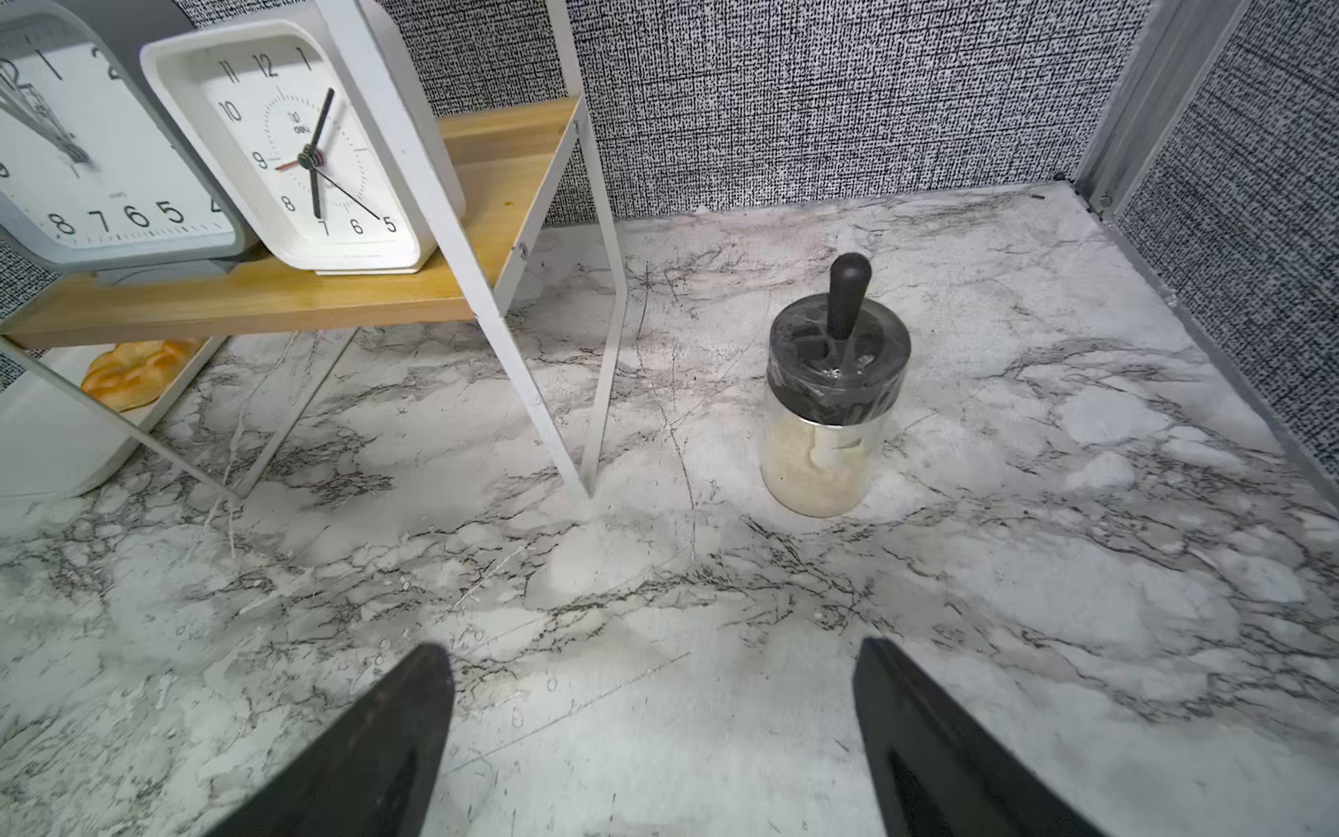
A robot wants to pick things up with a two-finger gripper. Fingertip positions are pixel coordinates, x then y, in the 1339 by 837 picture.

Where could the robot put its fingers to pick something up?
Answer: [[775, 309], [914, 337]]

